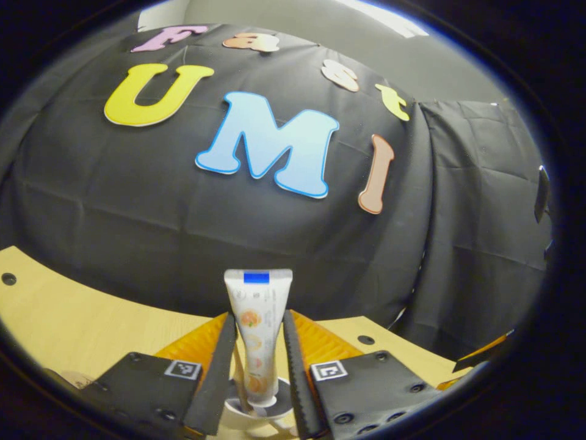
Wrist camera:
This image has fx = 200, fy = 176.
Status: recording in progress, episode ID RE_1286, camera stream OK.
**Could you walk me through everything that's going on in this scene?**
A two-jawed gripper reaches over a light wooden table, with a white tube decorated with orange circles between its jaws and a white cup just below. Behind the table hangs a black cloth backdrop with colourful letters spelling "Fast UMI". The view is rounded and dark at the edges, as if taken through a fisheye lens.

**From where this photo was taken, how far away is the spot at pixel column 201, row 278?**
Estimated at 49.8 cm.

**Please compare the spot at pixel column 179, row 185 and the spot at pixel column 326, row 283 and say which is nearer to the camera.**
It's the spot at pixel column 179, row 185.

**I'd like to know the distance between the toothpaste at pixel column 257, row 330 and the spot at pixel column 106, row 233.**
About 55.9 cm, straight-line.

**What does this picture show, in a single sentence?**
It shows a gripper at a wooden table with a white tube between its jaws, in front of a black backdrop covered in colourful letters.

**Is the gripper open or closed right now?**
Partly open, around a tube

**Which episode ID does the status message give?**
The episode ID is RE_1286.

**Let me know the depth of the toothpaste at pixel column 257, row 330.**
The camera is 10.5 cm from the toothpaste at pixel column 257, row 330.

